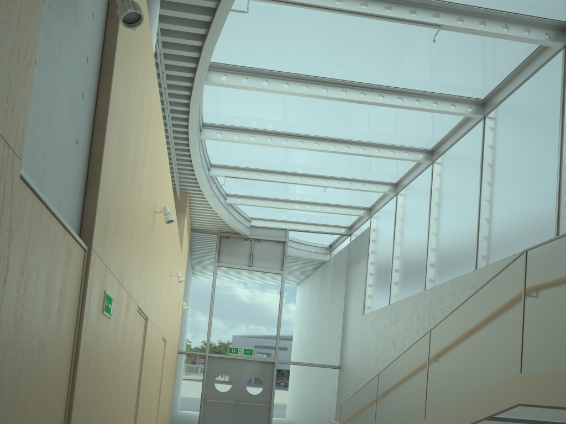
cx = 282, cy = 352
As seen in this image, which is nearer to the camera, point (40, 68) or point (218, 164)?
point (40, 68)

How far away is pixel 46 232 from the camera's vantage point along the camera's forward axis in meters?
1.96

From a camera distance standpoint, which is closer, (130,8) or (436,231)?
(130,8)

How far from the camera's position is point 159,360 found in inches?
296

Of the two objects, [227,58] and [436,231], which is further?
[436,231]

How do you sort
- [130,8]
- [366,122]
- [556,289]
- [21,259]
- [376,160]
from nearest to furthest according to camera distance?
[21,259]
[130,8]
[556,289]
[366,122]
[376,160]

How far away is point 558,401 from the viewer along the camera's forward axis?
10.8 feet

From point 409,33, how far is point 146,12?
398 centimetres

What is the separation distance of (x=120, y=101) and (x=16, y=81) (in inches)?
65.0

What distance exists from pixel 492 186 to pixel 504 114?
1.06m

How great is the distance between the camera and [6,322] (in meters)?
1.66

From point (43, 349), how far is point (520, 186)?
21.6ft

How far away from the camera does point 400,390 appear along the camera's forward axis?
5.92 metres

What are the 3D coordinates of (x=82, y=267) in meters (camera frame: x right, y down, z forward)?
(-1.09, -0.46, 2.56)

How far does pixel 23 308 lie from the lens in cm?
180

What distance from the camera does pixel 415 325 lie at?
9.19 meters

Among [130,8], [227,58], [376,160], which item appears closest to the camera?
[130,8]

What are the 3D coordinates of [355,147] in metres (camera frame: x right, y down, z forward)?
(1.37, -3.92, 8.95)

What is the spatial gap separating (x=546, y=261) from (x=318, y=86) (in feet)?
16.6

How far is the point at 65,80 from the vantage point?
2129 mm

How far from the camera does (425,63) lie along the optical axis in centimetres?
659

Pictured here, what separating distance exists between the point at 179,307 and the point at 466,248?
22.7 ft

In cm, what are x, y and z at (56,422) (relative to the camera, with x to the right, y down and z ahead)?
(-115, 36, 238)
